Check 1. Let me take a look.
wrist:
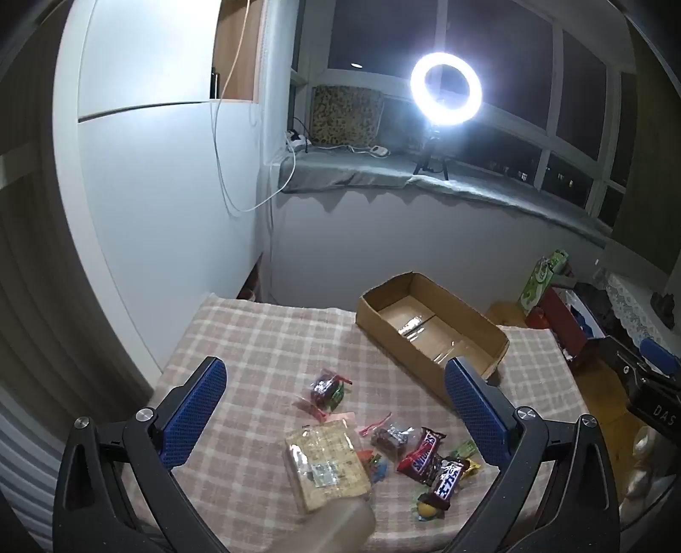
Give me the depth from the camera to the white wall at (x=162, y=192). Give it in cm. 32 centimetres.
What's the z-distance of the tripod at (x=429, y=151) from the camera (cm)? 78 centimetres.
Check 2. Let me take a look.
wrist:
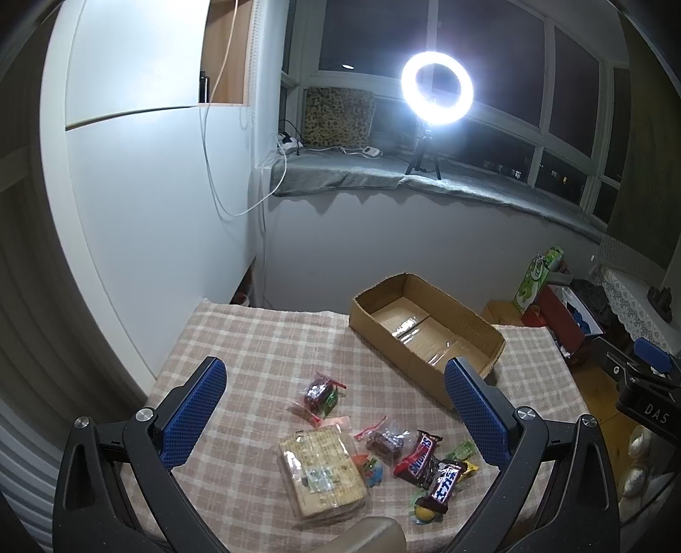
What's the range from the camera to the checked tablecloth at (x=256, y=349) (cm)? 43 centimetres.
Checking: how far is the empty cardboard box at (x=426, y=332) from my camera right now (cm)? 49 centimetres.
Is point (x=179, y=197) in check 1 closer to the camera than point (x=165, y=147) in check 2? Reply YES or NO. NO.
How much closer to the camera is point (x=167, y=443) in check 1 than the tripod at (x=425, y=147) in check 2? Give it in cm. 73 centimetres.
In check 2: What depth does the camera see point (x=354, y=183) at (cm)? 76 centimetres.
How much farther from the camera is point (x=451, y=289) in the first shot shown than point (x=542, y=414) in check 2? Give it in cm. 65 centimetres.
